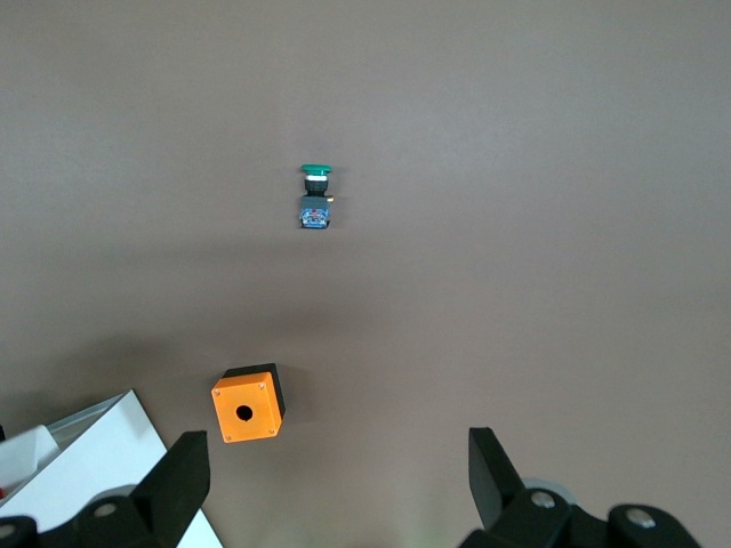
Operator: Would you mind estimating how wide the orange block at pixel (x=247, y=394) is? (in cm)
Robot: About 8.4 centimeters, judging by the image.
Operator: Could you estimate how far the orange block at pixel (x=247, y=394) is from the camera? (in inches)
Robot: The orange block at pixel (x=247, y=394) sits about 22.3 inches away.
